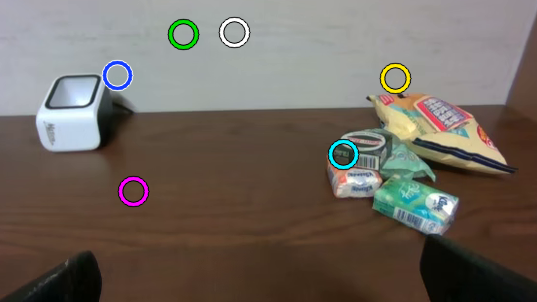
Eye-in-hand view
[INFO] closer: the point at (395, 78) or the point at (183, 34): The point at (183, 34).
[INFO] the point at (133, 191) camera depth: 39 cm.
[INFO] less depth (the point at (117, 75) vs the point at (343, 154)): The point at (343, 154).
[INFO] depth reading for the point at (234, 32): 55 cm.
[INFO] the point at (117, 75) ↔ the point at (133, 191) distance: 28 cm.
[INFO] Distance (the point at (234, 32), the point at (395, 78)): 32 cm.
